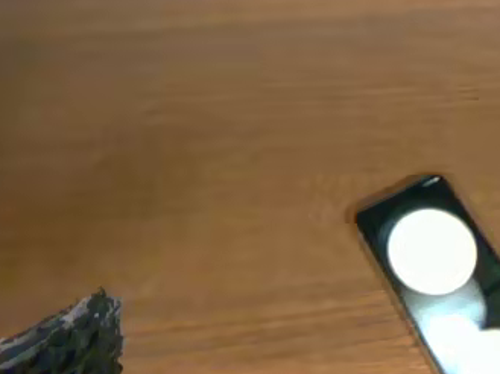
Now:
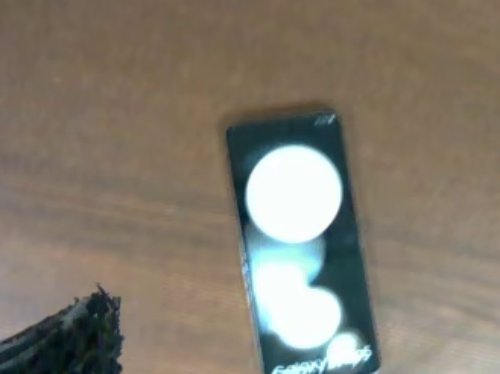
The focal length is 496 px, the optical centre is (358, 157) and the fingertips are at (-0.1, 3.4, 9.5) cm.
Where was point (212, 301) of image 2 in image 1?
out of view
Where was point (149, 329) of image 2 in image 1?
out of view
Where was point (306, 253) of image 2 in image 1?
[465, 299]
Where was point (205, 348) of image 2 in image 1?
out of view
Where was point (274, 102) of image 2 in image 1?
[383, 185]
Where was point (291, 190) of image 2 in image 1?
[428, 248]
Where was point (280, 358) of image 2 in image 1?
out of view
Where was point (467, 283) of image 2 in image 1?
out of view
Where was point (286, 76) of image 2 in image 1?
[385, 161]
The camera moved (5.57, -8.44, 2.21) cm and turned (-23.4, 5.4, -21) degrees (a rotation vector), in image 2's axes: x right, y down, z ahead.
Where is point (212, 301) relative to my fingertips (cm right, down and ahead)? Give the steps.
Match in image 1: out of view, so can't triangulate
Depth ≈ 29.3 cm
Right of the camera = (x − centre x) × depth / focal length = (212 − 358) × 29.3 / 496 = -8.6 cm
Down from the camera = (y − centre y) × depth / focal length = (301 − 157) × 29.3 / 496 = 8.5 cm
Offset = (right, down, depth) − fingertips = (-8.6, 8.5, 29.3) − (-0.1, 3.4, 9.5) = (-8.5, 5.1, 19.8) cm
Would closing now pinch that exact spot? no
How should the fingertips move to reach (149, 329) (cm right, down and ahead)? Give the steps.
Match in image 1: out of view, so can't triangulate
Depth ≈ 28.6 cm
Right of the camera = (x − centre x) × depth / focal length = (149 − 358) × 28.6 / 496 = -12.1 cm
Down from the camera = (y − centre y) × depth / focal length = (329 − 157) × 28.6 / 496 = 9.9 cm
Offset = (right, down, depth) − fingertips = (-12.1, 9.9, 28.6) − (-0.1, 3.4, 9.5) = (-12.0, 6.5, 19.1) cm
Would closing now pinch that exact spot? no
